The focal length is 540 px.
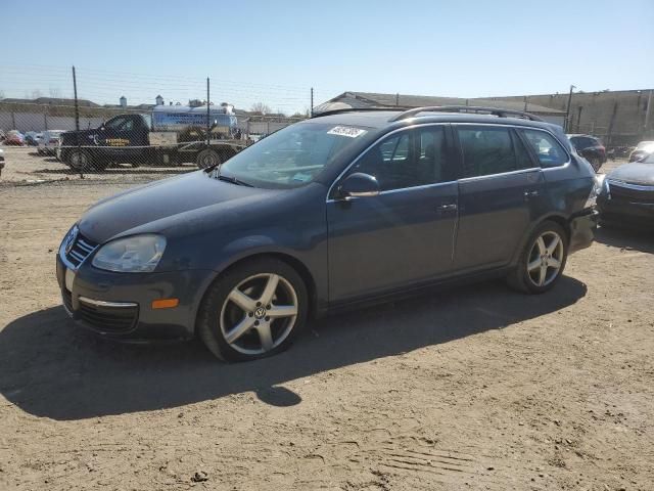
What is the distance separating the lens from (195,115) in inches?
925

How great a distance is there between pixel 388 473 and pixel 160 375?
163 cm

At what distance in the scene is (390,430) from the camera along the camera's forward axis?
116 inches

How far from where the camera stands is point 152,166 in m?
18.7

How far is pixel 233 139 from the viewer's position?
19.5m

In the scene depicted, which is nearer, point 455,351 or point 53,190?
point 455,351

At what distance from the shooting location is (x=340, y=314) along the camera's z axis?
13.9 ft

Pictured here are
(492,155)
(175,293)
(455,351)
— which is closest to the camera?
(175,293)

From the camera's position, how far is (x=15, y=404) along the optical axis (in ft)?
10.1

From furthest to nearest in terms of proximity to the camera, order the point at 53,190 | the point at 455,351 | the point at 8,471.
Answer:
the point at 53,190
the point at 455,351
the point at 8,471

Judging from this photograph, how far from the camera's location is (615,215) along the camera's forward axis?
26.3 ft

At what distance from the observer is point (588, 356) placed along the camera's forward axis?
396 cm

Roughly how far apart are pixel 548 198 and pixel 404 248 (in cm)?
177

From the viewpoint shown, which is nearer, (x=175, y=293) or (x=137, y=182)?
(x=175, y=293)

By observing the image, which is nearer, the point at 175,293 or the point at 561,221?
the point at 175,293

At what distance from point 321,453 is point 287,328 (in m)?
1.19

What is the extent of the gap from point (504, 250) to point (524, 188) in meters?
0.59

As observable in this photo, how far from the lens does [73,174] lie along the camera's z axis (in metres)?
15.4

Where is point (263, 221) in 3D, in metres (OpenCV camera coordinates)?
(-0.42, -0.16, 3.57)

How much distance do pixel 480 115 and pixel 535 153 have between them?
67 cm

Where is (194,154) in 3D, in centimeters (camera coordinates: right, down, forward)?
(-455, -311, 1861)

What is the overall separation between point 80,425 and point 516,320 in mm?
3427

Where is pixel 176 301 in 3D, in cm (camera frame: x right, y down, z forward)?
(-93, 34, 334)
